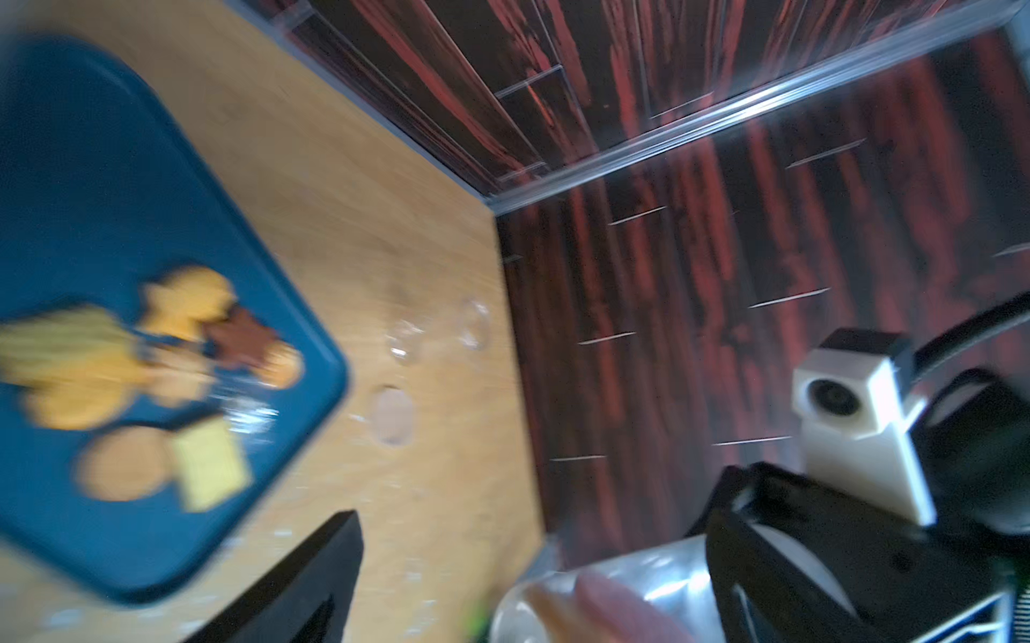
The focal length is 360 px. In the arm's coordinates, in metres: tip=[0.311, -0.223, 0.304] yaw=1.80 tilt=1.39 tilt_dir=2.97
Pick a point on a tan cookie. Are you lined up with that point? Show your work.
Tan cookie: pixel (123, 472)
Spot straight below the gripper: (32, 581)
Offset right in the picture ≈ 0.005 m
Offset up in the picture ≈ 0.053 m
Picture right, in the arm's axes = (cos(yaw), sin(yaw)) = (cos(1.80), sin(1.80)) = (-0.227, 0.974)
Picture up, in the arm's axes = (-sin(yaw), cos(yaw)) = (-0.974, -0.227)
Move = offset right × picture right + offset up × picture up = 0.005 × (-0.227, 0.974) + 0.053 × (-0.974, -0.227) = (-0.053, -0.007) m
Goal = tip + move = (0.311, -0.223) + (-0.053, -0.007) = (0.258, -0.230) m
Length of the move = √((-0.053)² + (-0.007)²) = 0.053 m
Lined up (within 0.02 m)? 0.053 ≥ 0.02, so no
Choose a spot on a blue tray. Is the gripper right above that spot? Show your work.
Blue tray: pixel (116, 208)
Spot straight below the gripper: (32, 581)
Offset right in the picture ≈ -0.081 m (as if seen from straight overhead; perspective puts the point's pixel right of the landing spot)
Offset up in the picture ≈ 0.195 m
Picture right, in the arm's axes = (cos(yaw), sin(yaw)) = (cos(1.80), sin(1.80)) = (-0.227, 0.974)
Picture up, in the arm's axes = (-sin(yaw), cos(yaw)) = (-0.974, -0.227)
Move = offset right × picture right + offset up × picture up = -0.081 × (-0.227, 0.974) + 0.195 × (-0.974, -0.227) = (-0.172, -0.123) m
Goal = tip + move = (0.311, -0.223) + (-0.172, -0.123) = (0.139, -0.346) m
Length of the move = √((-0.172)² + (-0.123)²) = 0.211 m
Lined up (within 0.02 m)? 0.211 ≥ 0.02, so no
